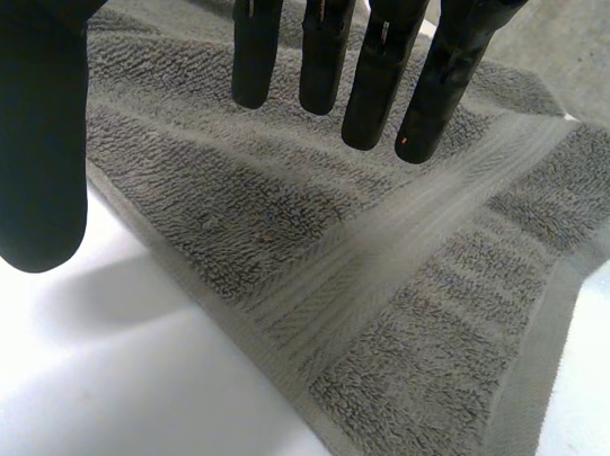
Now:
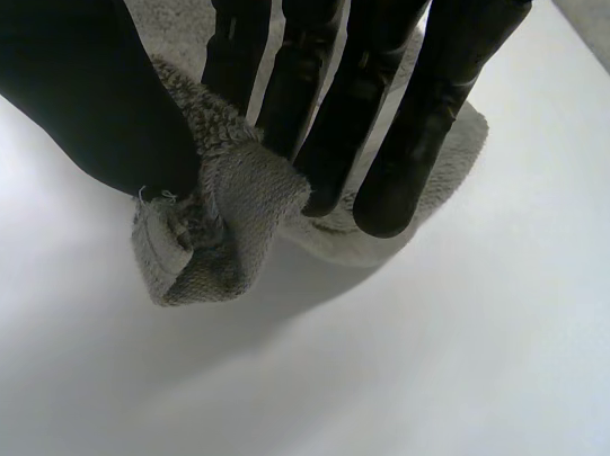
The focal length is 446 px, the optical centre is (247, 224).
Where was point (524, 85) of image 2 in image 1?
out of view
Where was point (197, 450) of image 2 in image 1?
out of view
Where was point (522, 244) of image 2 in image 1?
out of view
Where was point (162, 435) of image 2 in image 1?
out of view
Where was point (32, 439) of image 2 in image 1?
out of view
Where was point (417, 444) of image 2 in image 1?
out of view
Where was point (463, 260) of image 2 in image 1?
out of view
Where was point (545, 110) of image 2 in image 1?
out of view
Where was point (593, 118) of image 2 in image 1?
out of view
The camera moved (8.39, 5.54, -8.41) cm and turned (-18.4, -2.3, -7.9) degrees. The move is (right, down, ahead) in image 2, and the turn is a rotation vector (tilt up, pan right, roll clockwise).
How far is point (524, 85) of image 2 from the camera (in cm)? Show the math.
Same point in image 1: out of view, so can't triangulate
Depth by eye: about 43.3 cm
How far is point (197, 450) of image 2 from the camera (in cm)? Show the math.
Same point in image 1: out of view, so can't triangulate
Depth by eye: about 22.2 cm
